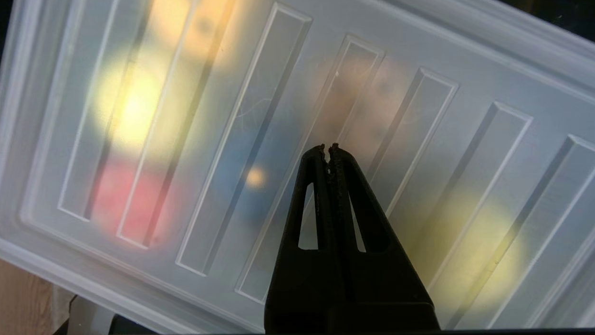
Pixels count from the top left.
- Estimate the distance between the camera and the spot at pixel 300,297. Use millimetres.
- 73 millimetres.
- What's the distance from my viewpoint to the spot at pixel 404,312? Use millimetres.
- 68 millimetres.
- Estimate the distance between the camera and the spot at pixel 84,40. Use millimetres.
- 128 millimetres.
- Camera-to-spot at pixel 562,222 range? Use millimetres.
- 132 millimetres.
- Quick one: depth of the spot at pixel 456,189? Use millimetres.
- 135 millimetres.
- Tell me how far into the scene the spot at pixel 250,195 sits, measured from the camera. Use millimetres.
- 146 millimetres.
